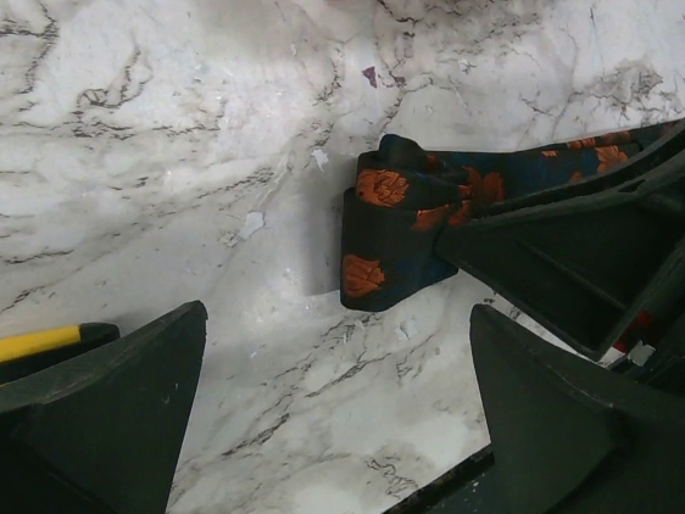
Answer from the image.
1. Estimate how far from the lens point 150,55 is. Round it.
16 cm, roughly.
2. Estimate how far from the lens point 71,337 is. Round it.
15 cm, roughly.
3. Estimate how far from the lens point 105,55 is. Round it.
15 cm, roughly.
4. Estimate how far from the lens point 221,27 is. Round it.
17 cm, roughly.
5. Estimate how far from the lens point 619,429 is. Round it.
6 cm, roughly.
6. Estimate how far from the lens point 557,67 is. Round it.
29 cm, roughly.
